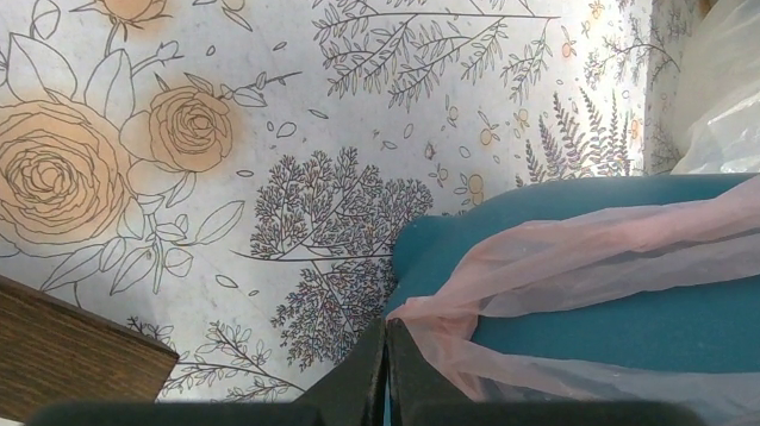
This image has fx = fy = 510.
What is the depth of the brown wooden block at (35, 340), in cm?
12.4
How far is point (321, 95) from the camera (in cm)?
18.8
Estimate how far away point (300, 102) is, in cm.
18.3
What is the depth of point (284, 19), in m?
0.17
